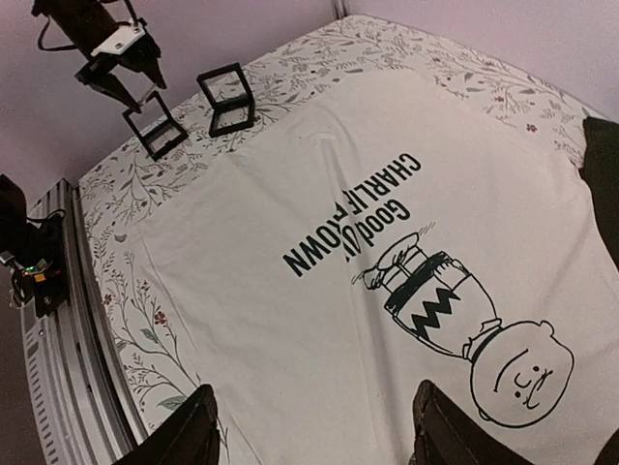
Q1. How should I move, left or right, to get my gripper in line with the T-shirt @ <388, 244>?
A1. right

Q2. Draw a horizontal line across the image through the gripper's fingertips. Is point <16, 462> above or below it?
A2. below

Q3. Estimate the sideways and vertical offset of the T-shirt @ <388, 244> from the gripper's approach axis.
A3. 2.9 in right; 2.1 in down

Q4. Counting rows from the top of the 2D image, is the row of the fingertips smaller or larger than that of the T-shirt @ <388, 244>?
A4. larger

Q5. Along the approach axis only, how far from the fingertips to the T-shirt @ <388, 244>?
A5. about 8.3 in

